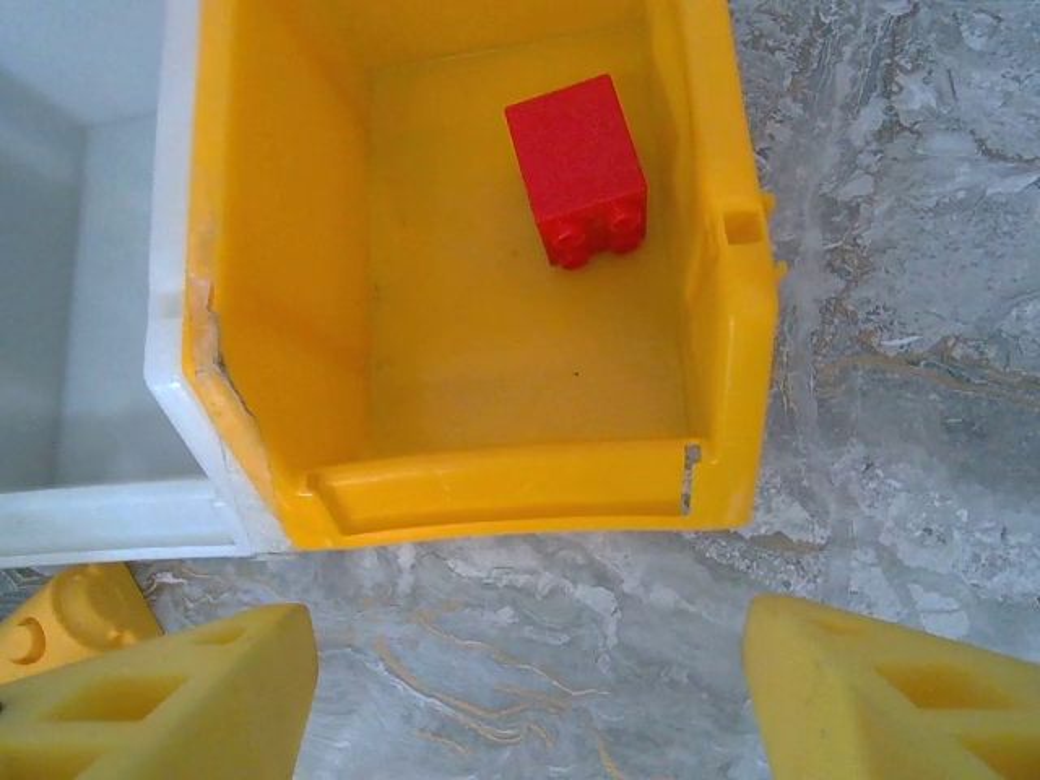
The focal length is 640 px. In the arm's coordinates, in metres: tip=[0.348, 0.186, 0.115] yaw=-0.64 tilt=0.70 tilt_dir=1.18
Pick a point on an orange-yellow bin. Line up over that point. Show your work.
Orange-yellow bin: pixel (489, 489)
Spot straight below the gripper: (597, 586)
Gap right in the picture ≈ -0.021 m
Gap up in the picture ≈ 0.027 m
Picture right, in the arm's axes = (cos(yaw), sin(yaw)) = (cos(-0.64), sin(-0.64)) = (0.802, -0.597)
Picture up, in the arm's axes = (-sin(yaw), cos(yaw)) = (0.597, 0.802)
Move = gap right * picture right + gap up * picture up = -0.021 * (0.802, -0.597) + 0.027 * (0.597, 0.802) = (-0.001, 0.034) m
New position = tip + move = (0.348, 0.186) + (-0.001, 0.034) = (0.347, 0.220) m
Length of the move = sqrt((-0.001)^2 + 0.034^2) = 0.034 m
Already lined up (within 0.02 m)? 0.034 >= 0.02, so no
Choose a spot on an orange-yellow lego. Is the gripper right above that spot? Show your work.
Orange-yellow lego: pixel (65, 610)
Spot straight below the gripper: (597, 586)
Gap right in the picture ≈ -0.156 m
Gap up in the picture ≈ -0.004 m
Picture right, in the arm's axes = (cos(yaw), sin(yaw)) = (cos(-0.64), sin(-0.64)) = (0.802, -0.597)
Picture up, in the arm's axes = (-sin(yaw), cos(yaw)) = (0.597, 0.802)
Move = gap right * picture right + gap up * picture up = -0.156 * (0.802, -0.597) + (-0.004) * (0.597, 0.802) = (-0.128, 0.090) m
New position = tip + move = (0.348, 0.186) + (-0.128, 0.090) = (0.220, 0.276) m
Length of the move = sqrt((-0.128)^2 + 0.090^2) = 0.156 m
Lined up (within 0.02 m)? 0.156 >= 0.02, so no
